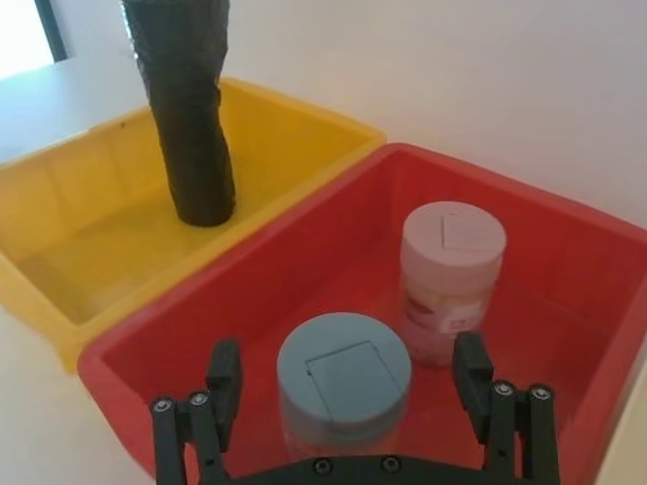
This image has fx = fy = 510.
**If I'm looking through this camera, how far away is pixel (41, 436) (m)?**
I'd say 0.258 m.

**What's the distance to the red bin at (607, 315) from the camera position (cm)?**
I'd estimate 29.5 cm.

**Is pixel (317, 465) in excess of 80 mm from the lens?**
yes

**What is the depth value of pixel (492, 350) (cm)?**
I'd say 29.5 cm.

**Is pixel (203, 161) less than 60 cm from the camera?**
yes

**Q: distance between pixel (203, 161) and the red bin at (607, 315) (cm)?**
~27.0 cm

